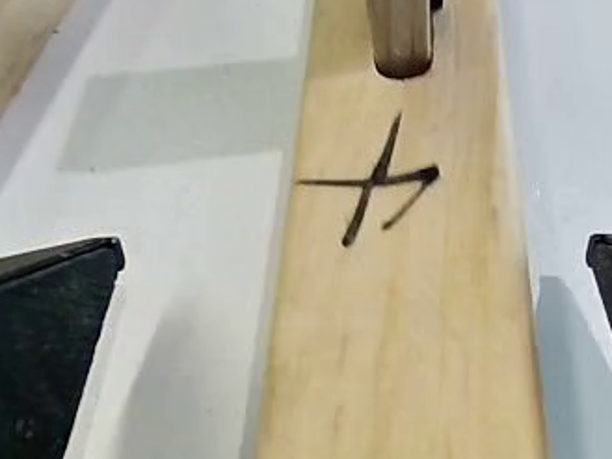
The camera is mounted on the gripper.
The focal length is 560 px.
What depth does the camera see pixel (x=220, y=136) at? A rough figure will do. From the viewpoint of this photo, pixel (x=220, y=136) is 13 cm away.
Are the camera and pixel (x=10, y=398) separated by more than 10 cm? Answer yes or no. no
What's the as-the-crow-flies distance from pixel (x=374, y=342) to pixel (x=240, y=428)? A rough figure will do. Straight-line distance, pixel (x=374, y=342) to pixel (x=240, y=428): 3 cm.
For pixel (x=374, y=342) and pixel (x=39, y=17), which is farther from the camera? Between pixel (x=374, y=342) and pixel (x=39, y=17), the one lying at greater depth is pixel (x=39, y=17).
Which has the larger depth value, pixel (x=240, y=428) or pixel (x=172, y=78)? Comparing pixel (x=240, y=428) with pixel (x=172, y=78), the object at greater depth is pixel (x=172, y=78).
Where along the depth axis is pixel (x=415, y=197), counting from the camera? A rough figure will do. The distance from the camera to pixel (x=415, y=197) is 9 cm.
